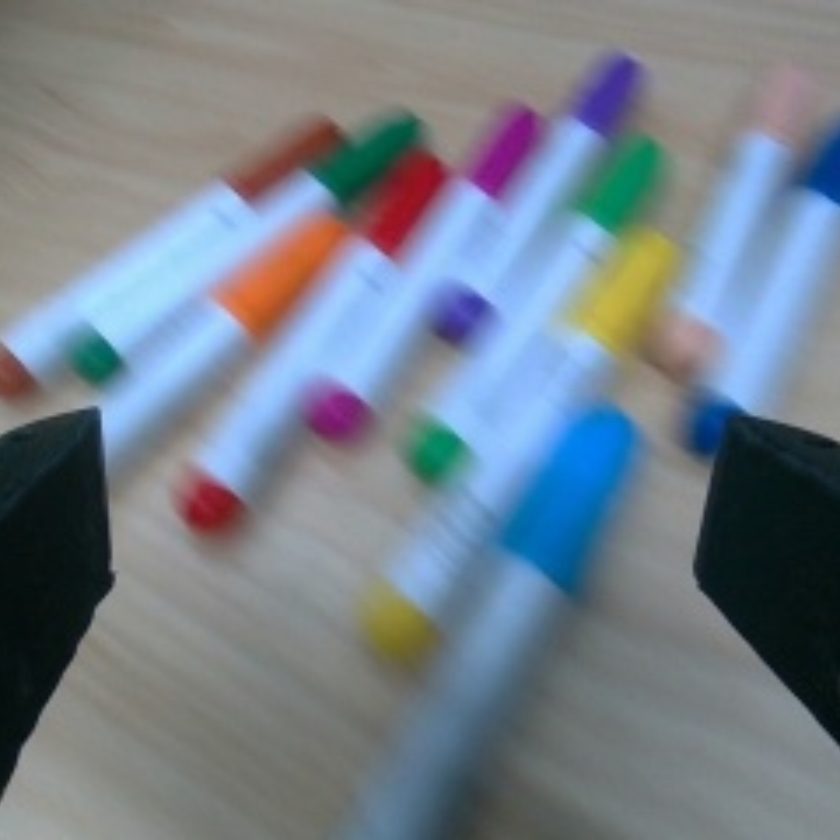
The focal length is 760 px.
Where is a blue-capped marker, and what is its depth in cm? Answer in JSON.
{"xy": [743, 383], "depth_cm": 17.6}
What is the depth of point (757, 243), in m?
0.20
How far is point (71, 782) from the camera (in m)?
0.15
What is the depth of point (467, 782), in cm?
13.7
